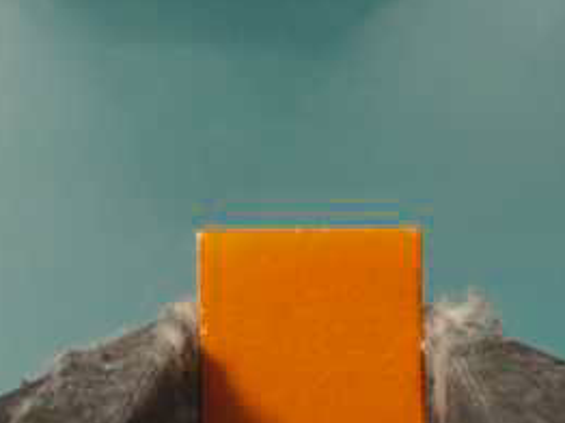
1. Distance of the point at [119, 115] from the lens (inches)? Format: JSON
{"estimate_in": 13.2}
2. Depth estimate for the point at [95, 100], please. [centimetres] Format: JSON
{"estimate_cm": 33.7}
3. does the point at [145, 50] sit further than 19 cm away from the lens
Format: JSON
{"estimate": true}
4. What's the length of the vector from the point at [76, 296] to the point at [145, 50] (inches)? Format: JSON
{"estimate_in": 2.7}
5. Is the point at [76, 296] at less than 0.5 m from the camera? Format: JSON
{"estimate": true}
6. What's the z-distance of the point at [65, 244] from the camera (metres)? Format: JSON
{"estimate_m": 0.318}
